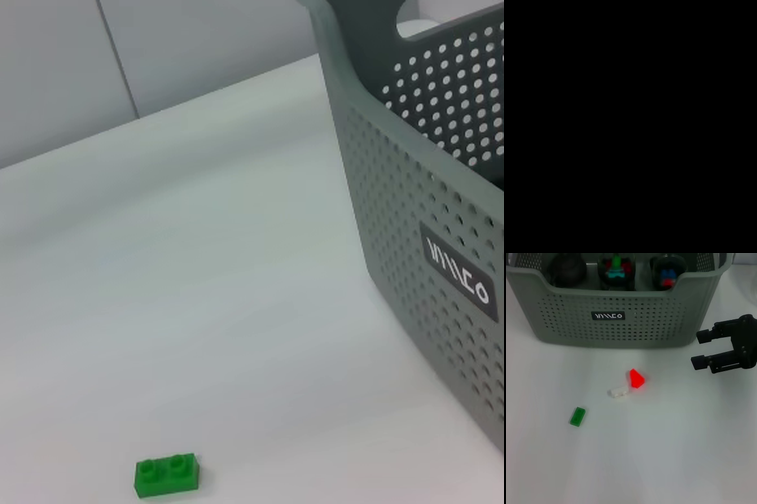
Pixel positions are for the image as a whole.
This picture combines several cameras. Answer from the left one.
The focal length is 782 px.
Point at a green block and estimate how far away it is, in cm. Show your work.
Position in the image: (166, 474)
Opposite edges: (136, 481), (200, 470)
Apparent size = √((200 - 136)² + (481 - 470)²) = 65 px
Physical size ≈ 3.3 cm
Depth = focal length · physical size / apparent size = 782 · 3.3 / 65 = 39.7 cm
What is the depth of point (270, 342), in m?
0.47
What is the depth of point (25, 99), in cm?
80.2
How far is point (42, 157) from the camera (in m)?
0.80
